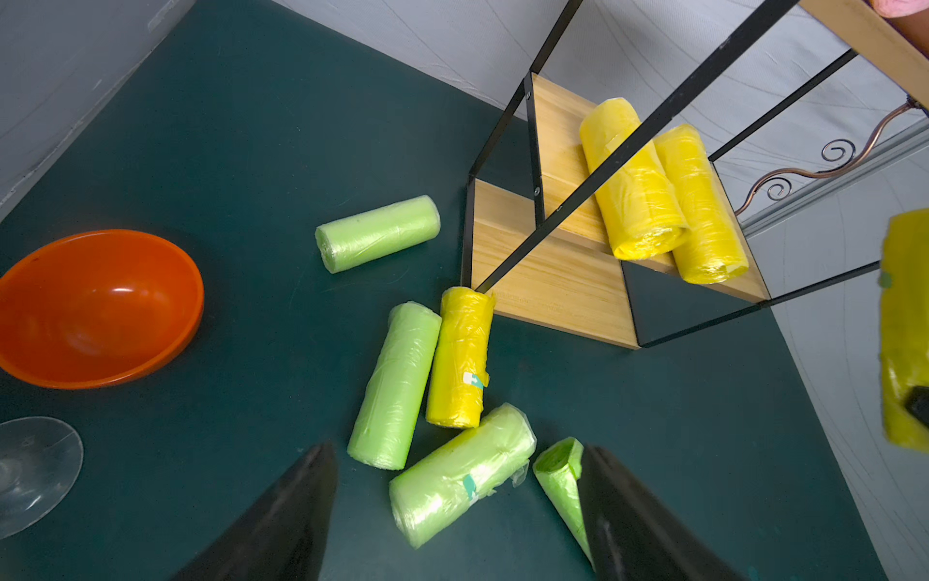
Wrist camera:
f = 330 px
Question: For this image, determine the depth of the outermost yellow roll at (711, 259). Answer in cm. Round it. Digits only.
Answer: 26

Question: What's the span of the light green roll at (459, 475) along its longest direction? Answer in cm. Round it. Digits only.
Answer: 14

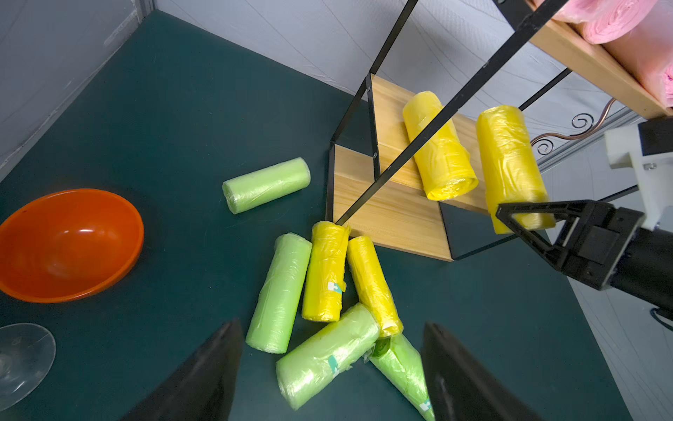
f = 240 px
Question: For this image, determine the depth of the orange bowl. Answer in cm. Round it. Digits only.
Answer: 26

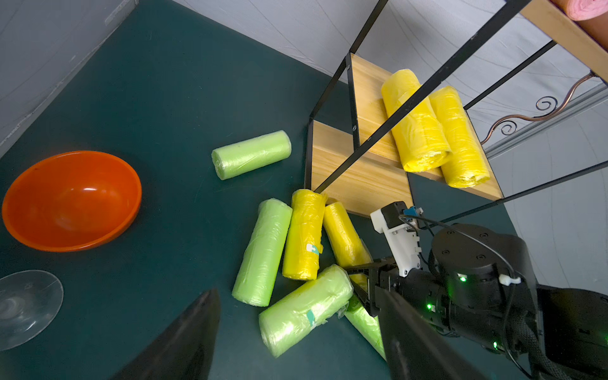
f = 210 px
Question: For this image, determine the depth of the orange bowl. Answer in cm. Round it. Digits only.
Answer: 26

